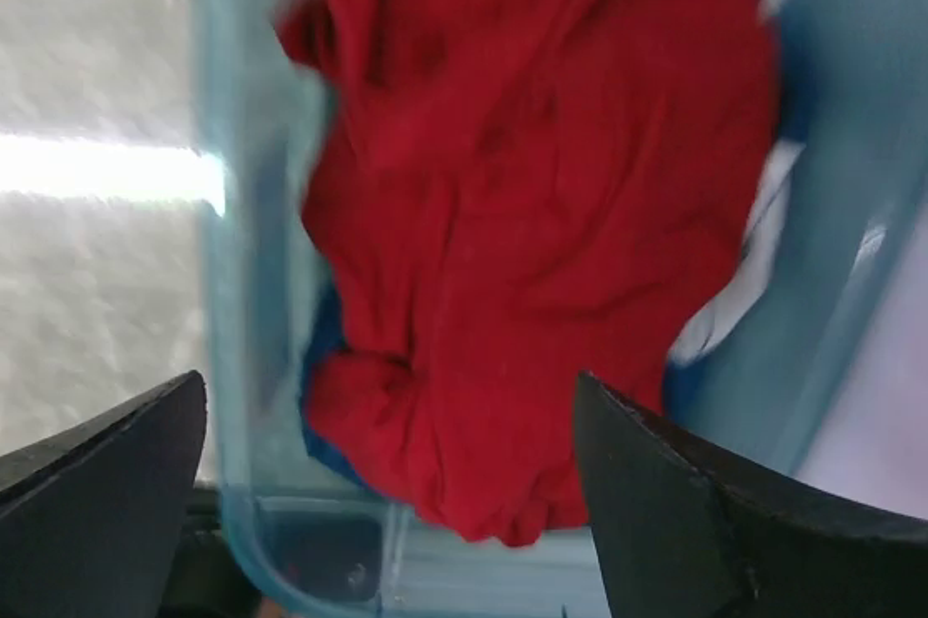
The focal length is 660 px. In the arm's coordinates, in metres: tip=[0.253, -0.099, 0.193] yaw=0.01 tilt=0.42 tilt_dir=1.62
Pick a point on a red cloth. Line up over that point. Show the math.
Red cloth: at (555, 77)
Where the gripper would land: (406, 194)
Offset right in the picture ≈ 0.055 m
Offset up in the picture ≈ 0.052 m
Picture right, in the arm's axes = (cos(yaw), sin(yaw)) = (cos(0.01), sin(0.01)) = (1.000, 0.010)
Picture up, in the arm's axes = (-sin(yaw), cos(yaw)) = (-0.010, 1.000)
Move = offset right · picture right + offset up · picture up = 0.055 · (1.000, 0.010) + 0.052 · (-0.010, 1.000) = (0.054, 0.053) m
Target = tip + move = (0.253, -0.099) + (0.054, 0.053) = (0.307, -0.046) m
Length of the move = √(0.054² + 0.053²) = 0.076 m
Lined up before the move (within 0.02 m)? 0.076 ≥ 0.02, so no
